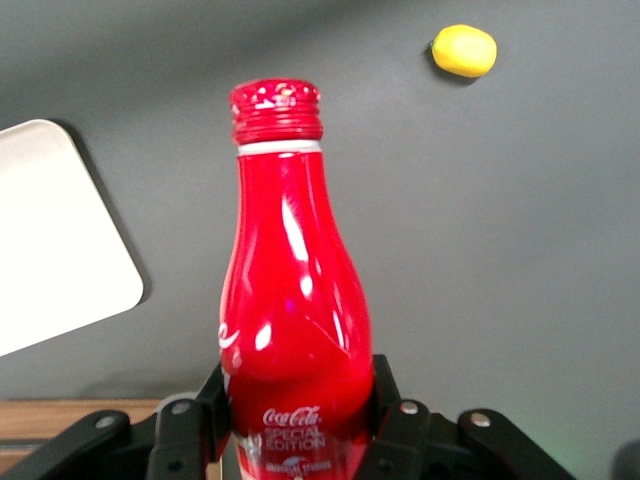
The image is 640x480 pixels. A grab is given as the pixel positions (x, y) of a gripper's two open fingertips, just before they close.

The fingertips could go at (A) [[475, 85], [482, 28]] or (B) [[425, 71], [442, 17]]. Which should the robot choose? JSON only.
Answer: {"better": "A", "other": "slips"}

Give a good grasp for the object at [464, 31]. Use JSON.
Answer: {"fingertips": [[453, 83], [468, 21]]}

